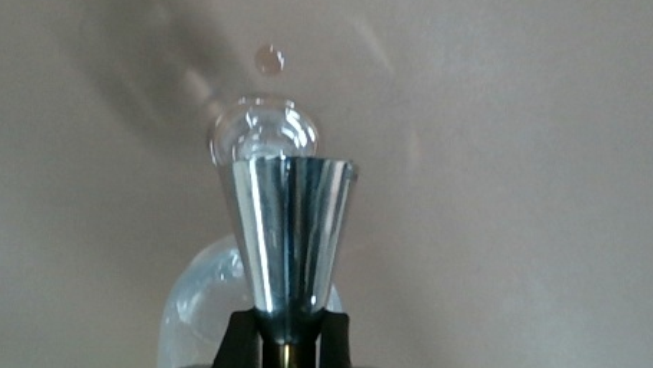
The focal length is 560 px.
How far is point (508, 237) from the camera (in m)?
0.408
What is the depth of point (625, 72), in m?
0.334
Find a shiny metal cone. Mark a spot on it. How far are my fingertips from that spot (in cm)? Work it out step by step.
Where the fingertips would meet: pixel (288, 367), depth: about 16.4 cm
Shiny metal cone: pixel (287, 201), depth: about 13.8 cm
Ahead = object depth - fingertip depth = 13.8 - 16.4 = -2.6 cm
Right of the fingertips: about 0.2 cm
Down from the fingertips: about -5.1 cm
Total distance = sqrt(ahead^2 + right^2 + down^2) = sqrt((-2.6)^2 + 0.2^2 + (-5.1)^2) = 5.7 cm
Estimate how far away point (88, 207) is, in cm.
37.1
